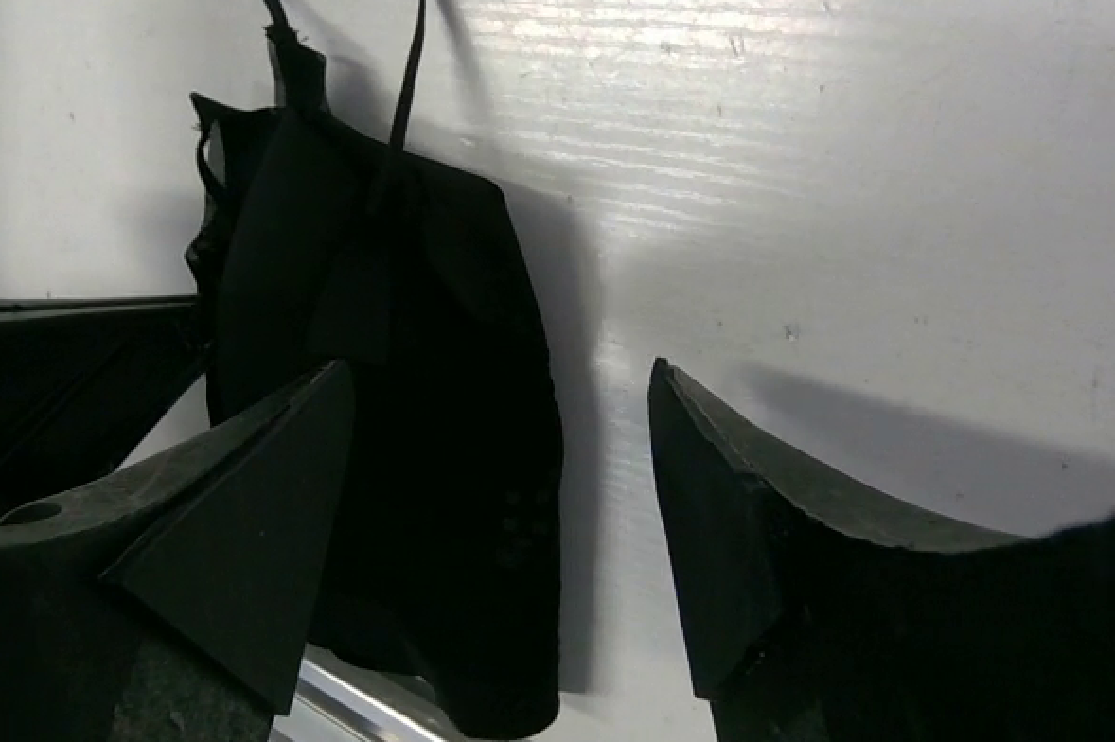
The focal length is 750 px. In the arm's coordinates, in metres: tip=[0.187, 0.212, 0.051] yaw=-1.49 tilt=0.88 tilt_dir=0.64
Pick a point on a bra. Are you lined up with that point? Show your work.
Bra: pixel (415, 407)
Where the gripper would land if lowered straight down: (599, 340)
Error right in the picture: about -0.039 m
Error up in the picture: about -0.018 m
Picture right, in the arm's axes = (cos(yaw), sin(yaw)) = (cos(-1.49), sin(-1.49)) = (0.081, -0.997)
Picture up, in the arm's axes = (-sin(yaw), cos(yaw)) = (0.997, 0.081)
Move = error right * picture right + error up * picture up = -0.039 * (0.081, -0.997) + (-0.018) * (0.997, 0.081) = (-0.021, 0.037) m
Goal = tip + move = (0.187, 0.212) + (-0.021, 0.037) = (0.166, 0.249) m
Length of the move = sqrt((-0.021)^2 + 0.037^2) = 0.043 m
Lined up (within 0.02 m)? 0.043 >= 0.02, so no
